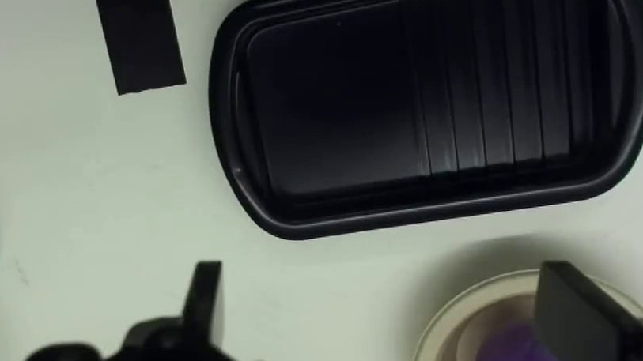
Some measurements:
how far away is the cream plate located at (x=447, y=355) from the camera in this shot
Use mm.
about 407 mm
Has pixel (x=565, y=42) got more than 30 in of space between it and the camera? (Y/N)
N
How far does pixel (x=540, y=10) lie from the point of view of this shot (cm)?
about 37.1 cm
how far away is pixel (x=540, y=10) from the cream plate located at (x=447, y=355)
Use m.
about 0.230 m
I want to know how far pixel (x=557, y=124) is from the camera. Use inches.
about 15.2 in
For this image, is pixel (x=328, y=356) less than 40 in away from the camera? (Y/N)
Y
